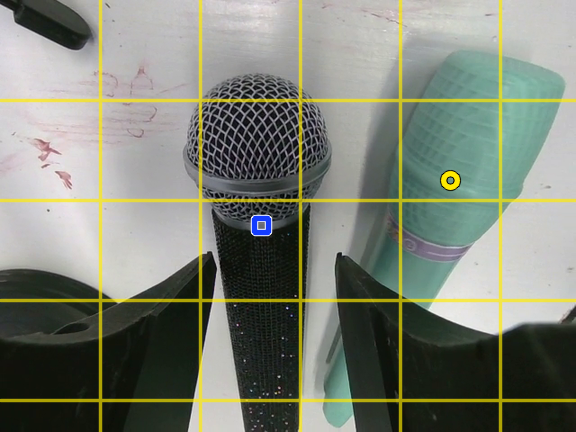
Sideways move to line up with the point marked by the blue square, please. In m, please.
0.003 meters left.
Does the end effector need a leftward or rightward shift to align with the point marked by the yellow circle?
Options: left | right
right
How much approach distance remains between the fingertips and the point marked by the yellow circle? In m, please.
0.009 meters.
